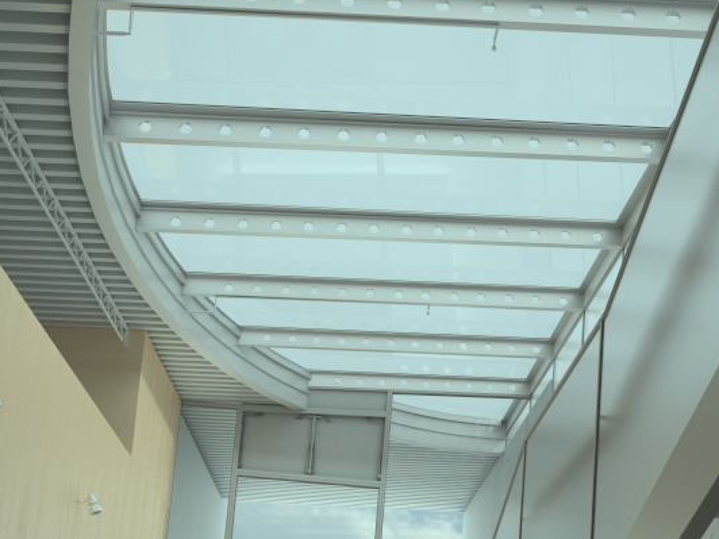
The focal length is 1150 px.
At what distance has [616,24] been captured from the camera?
7956 mm

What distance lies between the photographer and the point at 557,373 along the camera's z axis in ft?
45.8

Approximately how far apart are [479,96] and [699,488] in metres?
6.97

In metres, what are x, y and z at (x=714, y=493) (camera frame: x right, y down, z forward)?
(0.76, 0.46, 2.40)

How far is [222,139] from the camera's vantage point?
9.48m

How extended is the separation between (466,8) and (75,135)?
2.90 metres

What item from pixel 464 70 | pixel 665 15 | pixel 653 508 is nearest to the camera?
pixel 653 508

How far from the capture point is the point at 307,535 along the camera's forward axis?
1504 cm

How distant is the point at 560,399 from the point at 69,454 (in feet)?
20.5

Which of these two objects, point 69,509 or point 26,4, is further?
point 69,509

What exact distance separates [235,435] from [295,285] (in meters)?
3.57

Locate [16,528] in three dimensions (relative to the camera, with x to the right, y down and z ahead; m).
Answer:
(-2.48, 1.84, 8.24)

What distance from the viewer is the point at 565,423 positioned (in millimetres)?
4297

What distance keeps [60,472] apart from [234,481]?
237 inches

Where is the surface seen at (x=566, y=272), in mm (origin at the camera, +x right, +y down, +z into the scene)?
(2169, 34, 12342)

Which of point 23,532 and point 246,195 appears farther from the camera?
point 246,195

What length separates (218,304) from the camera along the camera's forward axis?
44.6ft

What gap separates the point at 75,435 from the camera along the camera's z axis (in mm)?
9894

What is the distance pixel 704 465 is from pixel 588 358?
1.57 m

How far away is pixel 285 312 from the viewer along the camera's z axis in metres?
13.8

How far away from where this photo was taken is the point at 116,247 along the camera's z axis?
1067 cm

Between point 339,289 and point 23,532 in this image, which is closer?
point 23,532

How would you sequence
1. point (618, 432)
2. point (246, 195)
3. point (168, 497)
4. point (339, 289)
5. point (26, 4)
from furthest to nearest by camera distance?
point (168, 497), point (339, 289), point (246, 195), point (26, 4), point (618, 432)
